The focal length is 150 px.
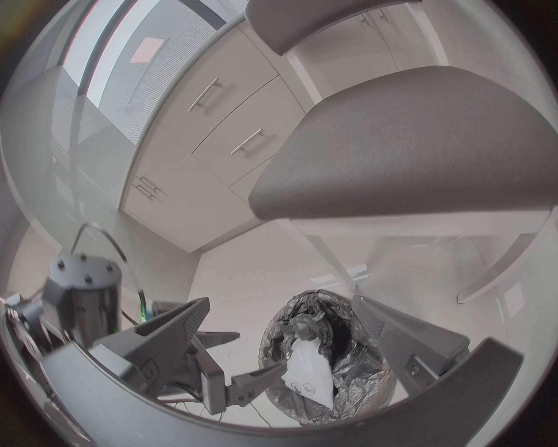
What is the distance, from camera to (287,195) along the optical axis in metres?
0.124

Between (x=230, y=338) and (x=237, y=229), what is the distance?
84.9 centimetres

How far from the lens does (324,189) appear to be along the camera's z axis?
3.91 inches

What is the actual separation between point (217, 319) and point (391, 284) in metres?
0.815

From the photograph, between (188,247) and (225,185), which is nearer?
(225,185)

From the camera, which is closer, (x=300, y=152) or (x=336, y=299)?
(x=300, y=152)

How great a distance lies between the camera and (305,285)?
544 millimetres

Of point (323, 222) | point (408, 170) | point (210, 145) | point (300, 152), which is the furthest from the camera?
point (210, 145)

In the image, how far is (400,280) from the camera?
13.86 inches

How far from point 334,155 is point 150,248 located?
1.276 metres

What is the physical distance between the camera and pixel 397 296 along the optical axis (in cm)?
33.4

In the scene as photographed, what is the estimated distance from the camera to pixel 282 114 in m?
0.449

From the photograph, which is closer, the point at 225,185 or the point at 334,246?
the point at 334,246

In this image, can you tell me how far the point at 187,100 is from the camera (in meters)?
0.387

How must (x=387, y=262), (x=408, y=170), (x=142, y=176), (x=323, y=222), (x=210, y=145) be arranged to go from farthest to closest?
1. (x=142, y=176)
2. (x=210, y=145)
3. (x=387, y=262)
4. (x=323, y=222)
5. (x=408, y=170)

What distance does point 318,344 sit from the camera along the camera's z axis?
8.46 inches

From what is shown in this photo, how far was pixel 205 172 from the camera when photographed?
61.6 cm

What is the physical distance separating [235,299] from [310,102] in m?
0.906

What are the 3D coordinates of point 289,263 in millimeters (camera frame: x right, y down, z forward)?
(51, 174, 648)

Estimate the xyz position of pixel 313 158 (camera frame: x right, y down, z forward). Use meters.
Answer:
(0.030, -0.056, 0.121)

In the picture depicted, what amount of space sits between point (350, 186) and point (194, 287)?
1.264m

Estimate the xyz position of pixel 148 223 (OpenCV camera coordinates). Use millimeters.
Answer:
(-936, -6, 878)

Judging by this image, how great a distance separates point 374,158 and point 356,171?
0.54 inches
